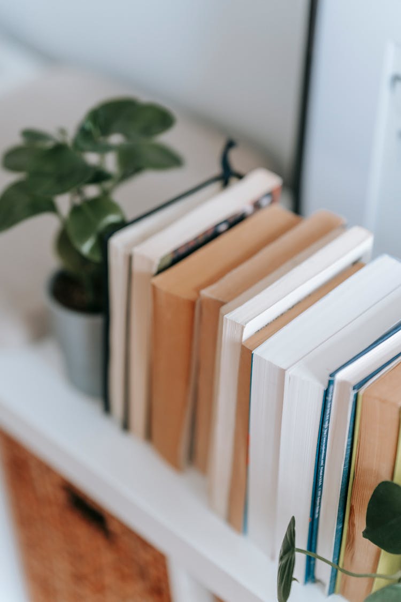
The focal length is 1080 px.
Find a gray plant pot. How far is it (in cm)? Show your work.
Location: (78, 343)
Edge pixels: (53, 276), (98, 396)
Size in pixels = √((98 - 53)² + (396 - 276)²) = 128 px
True size ≈ 10.8 cm
Depth = focal length × true size / size in pixels = 1080 × 10.8 / 128 = 91.1 cm
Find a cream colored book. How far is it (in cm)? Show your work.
Location: (249, 325)
Edge pixels: (211, 503), (355, 226)
Size in pixels = √((355 - 211)² + (503 - 226)²) = 312 px
True size ≈ 22.1 cm
Depth = focal length × true size / size in pixels = 1080 × 22.1 / 312 = 76.5 cm
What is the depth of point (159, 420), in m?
0.868
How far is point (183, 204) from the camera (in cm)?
85.7
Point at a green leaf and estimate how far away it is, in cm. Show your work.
Location: (120, 123)
Edge pixels: (74, 136), (169, 112)
Size in pixels = √((169 - 74)² + (136 - 112)²) = 98 px
True size ≈ 7.5 cm
Depth = focal length × true size / size in pixels = 1080 × 7.5 / 98 = 82.7 cm
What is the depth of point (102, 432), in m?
0.917
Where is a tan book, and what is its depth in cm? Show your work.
Location: (244, 396)
Edge pixels: (230, 520), (357, 263)
Size in pixels = √((357 - 230)² + (520 - 263)²) = 287 px
True size ≈ 20.5 cm
Depth = focal length × true size / size in pixels = 1080 × 20.5 / 287 = 77.1 cm
